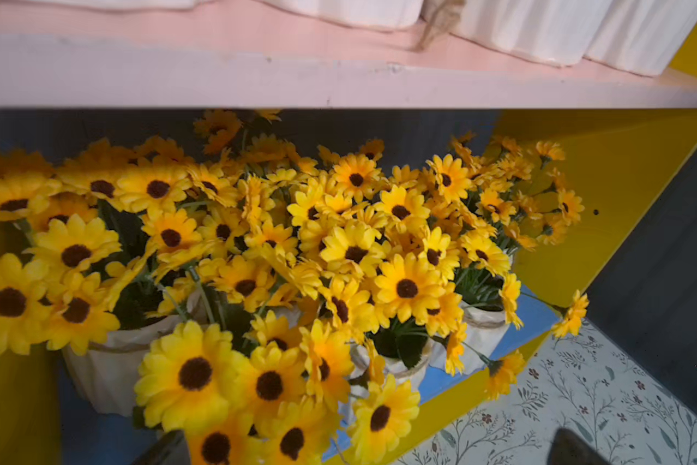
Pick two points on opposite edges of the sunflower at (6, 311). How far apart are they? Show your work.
Physical size ≈ 3.5 cm
Opposite edges: (3, 255), (9, 347)
Apparent size = sqrt((9 - 3)^2 + (347 - 255)^2) = 92 px
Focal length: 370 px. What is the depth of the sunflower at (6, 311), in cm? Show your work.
Depth = focal length * physical size / apparent size = 370 * 3.5 / 92 = 14.1 cm
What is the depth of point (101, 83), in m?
0.07
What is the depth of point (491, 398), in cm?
23.3
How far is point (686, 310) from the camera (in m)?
0.63
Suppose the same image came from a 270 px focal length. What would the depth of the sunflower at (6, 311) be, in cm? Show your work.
Depth = focal length * physical size / apparent size = 270 * 3.5 / 92 = 10.3 cm
